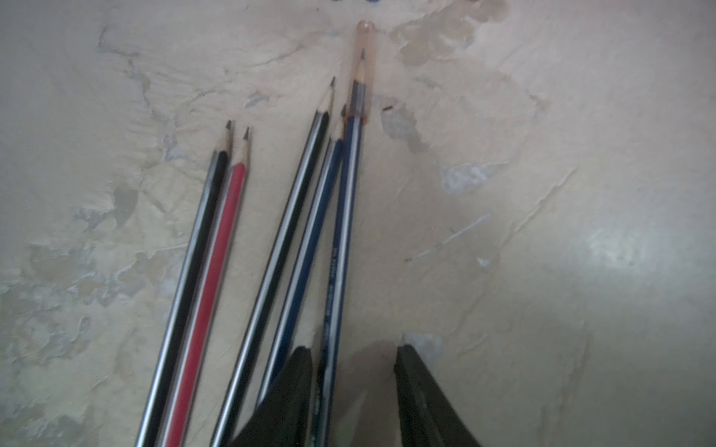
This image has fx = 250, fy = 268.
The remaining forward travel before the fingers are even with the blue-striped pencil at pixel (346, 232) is 0.031 m.
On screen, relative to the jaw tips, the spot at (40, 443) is lower.
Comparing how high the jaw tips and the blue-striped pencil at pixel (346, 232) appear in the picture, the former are lower.
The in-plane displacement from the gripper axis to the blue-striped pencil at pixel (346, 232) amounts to 0.004 m left and 0.036 m up.
